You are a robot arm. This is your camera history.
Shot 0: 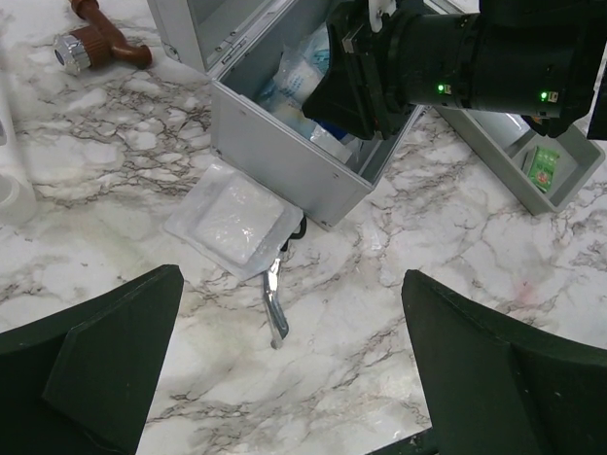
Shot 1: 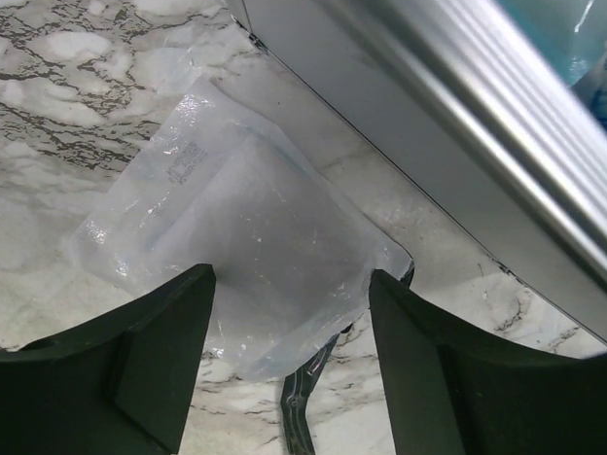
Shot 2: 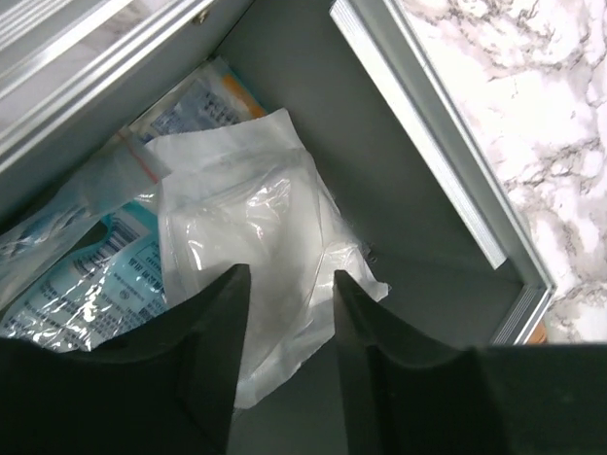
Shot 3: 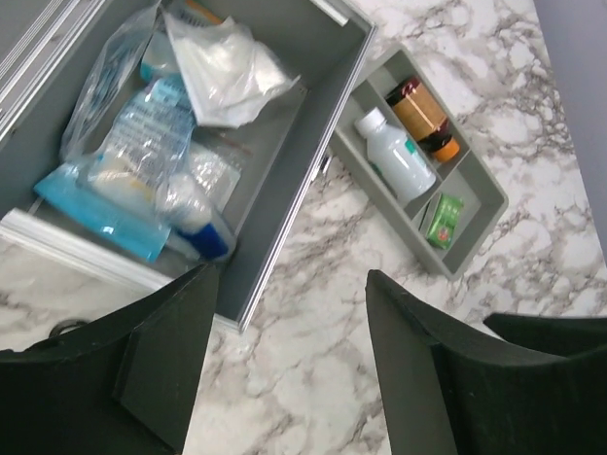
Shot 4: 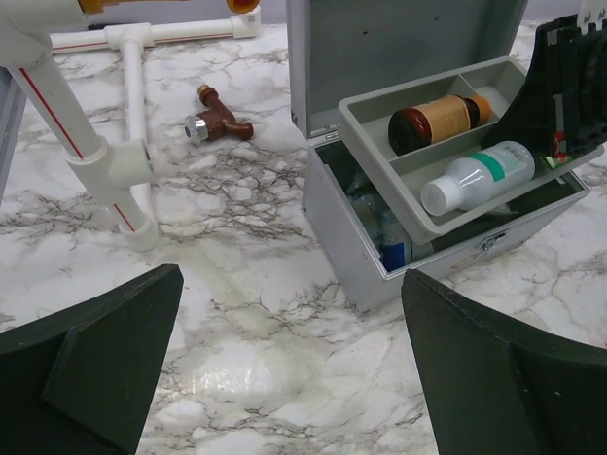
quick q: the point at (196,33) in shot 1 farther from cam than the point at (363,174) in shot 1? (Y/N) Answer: N.
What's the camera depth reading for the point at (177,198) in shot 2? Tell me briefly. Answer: 139 millimetres from the camera.
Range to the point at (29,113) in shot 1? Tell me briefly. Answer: 140 millimetres, roughly.
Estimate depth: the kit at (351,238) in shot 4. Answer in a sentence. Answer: I'd say 364 millimetres.
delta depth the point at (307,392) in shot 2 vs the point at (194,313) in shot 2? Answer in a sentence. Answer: My estimate is 99 millimetres.
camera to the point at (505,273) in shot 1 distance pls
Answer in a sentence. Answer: The point at (505,273) in shot 1 sits about 178 millimetres away.
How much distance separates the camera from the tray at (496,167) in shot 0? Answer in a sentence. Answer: The camera is 489 millimetres from the tray at (496,167) in shot 0.
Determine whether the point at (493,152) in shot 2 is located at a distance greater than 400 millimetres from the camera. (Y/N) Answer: N.
